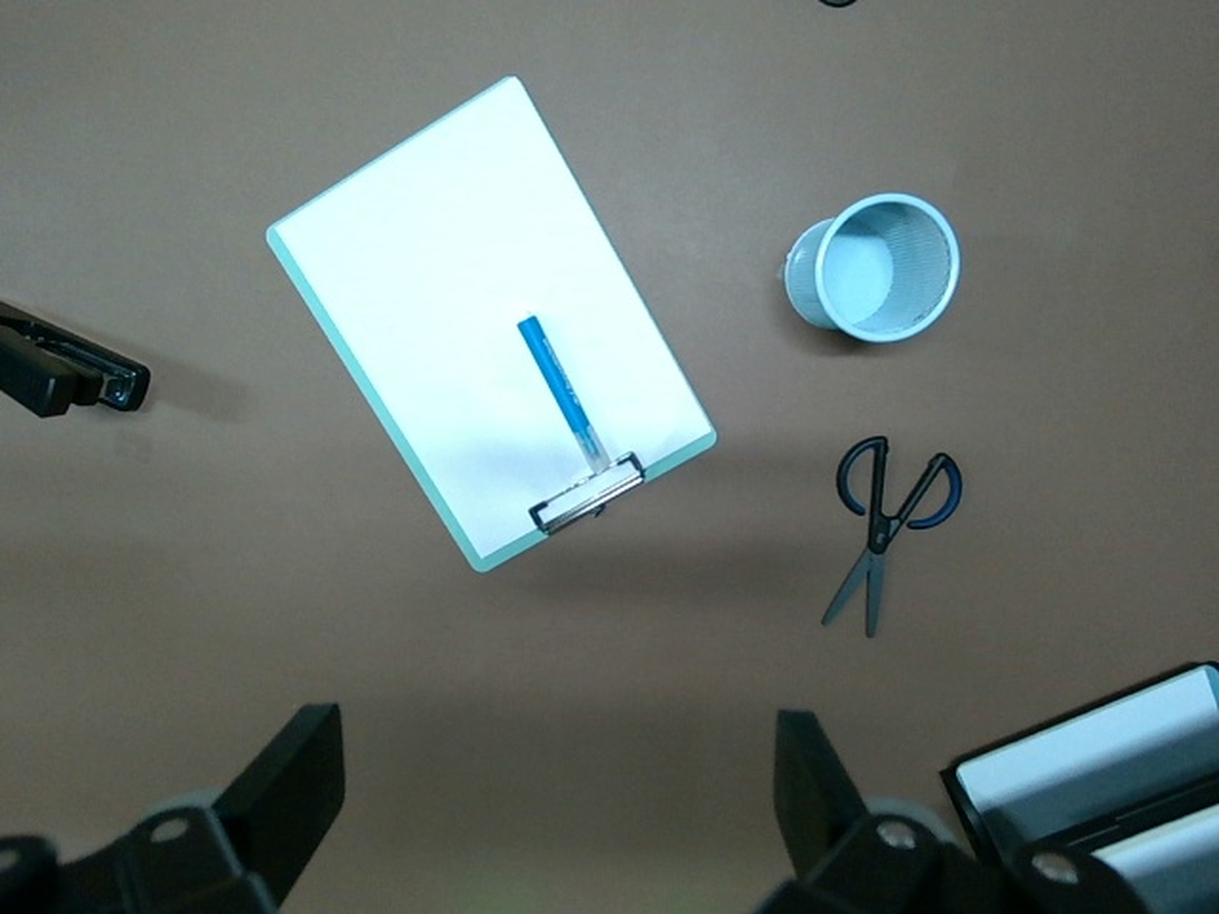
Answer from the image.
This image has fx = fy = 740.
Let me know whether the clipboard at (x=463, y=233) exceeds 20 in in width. No.
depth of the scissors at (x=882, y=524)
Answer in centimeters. 58.1 cm.
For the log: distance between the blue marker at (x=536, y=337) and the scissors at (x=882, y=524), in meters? Roughly 0.307 m in a straight line.
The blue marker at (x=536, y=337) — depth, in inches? 21.5 in.
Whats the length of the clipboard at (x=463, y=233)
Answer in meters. I'd say 0.311 m.
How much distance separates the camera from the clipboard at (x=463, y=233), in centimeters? It's roughly 54.8 cm from the lens.
